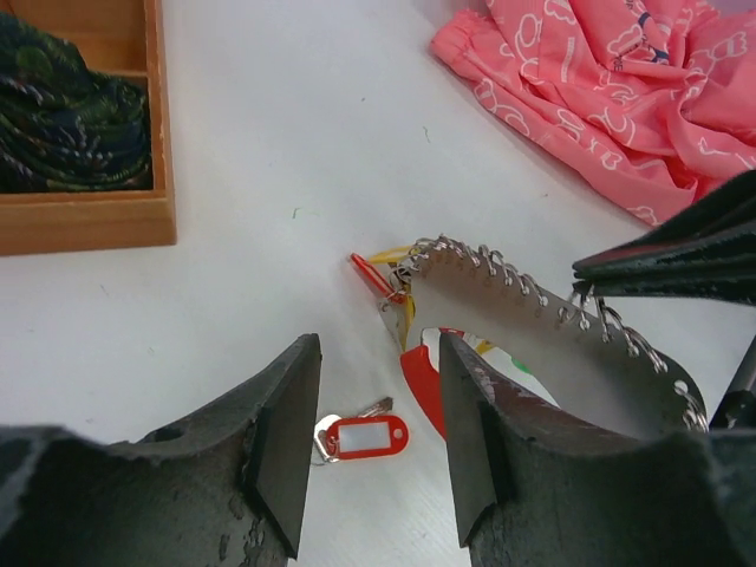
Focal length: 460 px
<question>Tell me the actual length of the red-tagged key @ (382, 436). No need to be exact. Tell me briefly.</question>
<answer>A ruler laid along the red-tagged key @ (382, 436) would read about 2in.</answer>
